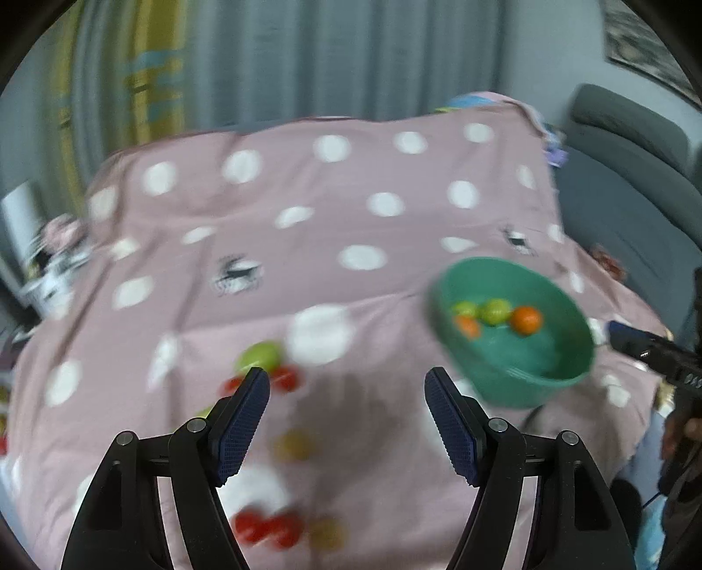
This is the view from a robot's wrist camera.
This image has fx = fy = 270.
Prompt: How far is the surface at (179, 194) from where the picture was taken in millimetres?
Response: 459 millimeters

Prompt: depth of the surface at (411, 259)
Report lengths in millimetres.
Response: 444 millimeters

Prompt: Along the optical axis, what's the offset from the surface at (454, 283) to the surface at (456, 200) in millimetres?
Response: 270 millimeters

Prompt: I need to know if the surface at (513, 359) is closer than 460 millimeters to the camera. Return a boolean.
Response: true

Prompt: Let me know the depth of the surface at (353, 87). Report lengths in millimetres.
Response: 795 millimeters

